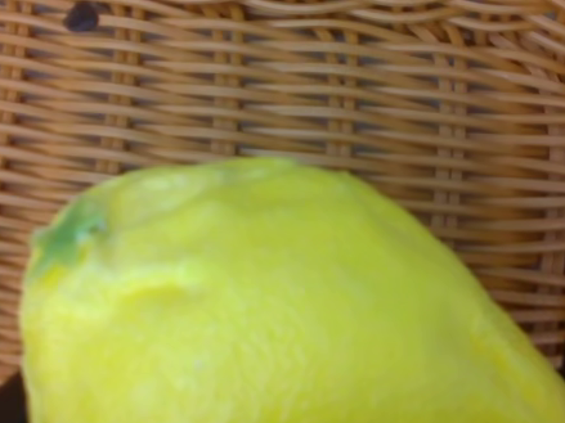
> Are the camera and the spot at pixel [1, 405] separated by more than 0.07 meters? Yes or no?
yes
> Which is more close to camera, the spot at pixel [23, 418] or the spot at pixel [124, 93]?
the spot at pixel [23, 418]
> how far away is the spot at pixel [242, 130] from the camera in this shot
0.202 meters
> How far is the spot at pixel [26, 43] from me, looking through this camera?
0.204 meters
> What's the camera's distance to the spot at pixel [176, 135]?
0.202 meters
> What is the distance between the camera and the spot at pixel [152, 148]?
0.202 meters
